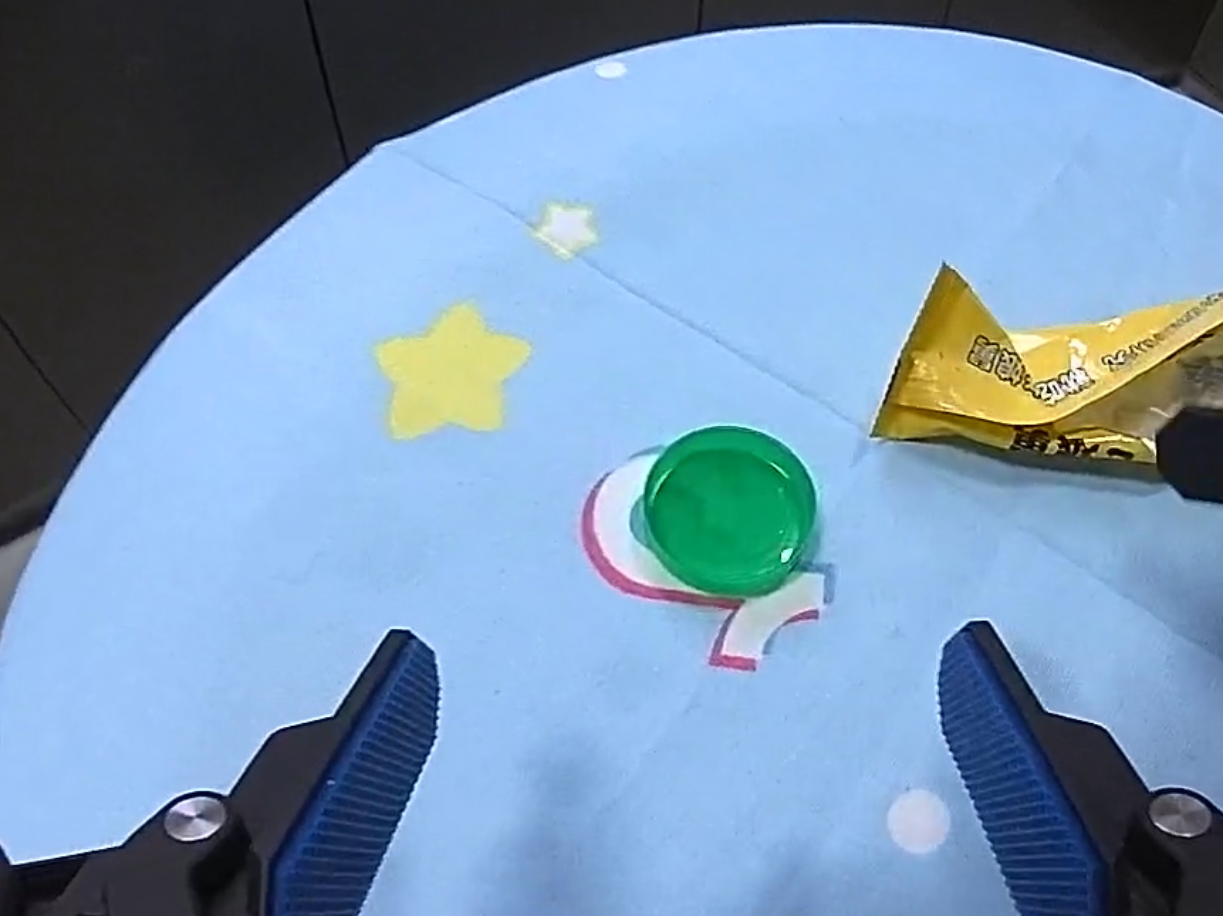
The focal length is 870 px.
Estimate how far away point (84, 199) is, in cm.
53.2
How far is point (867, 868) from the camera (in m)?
0.15
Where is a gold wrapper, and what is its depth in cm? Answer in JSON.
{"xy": [1085, 388], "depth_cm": 19.5}
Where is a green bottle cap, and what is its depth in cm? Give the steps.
Position in the image: (730, 496)
Endpoints: (641, 511), (816, 511)
Size in the image = 816 − 641 = 175 px
True size ≈ 3.8 cm
Depth = focal length × true size ÷ size in the image = 870 × 3.8 ÷ 175 = 18.9 cm
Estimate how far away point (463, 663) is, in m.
0.17
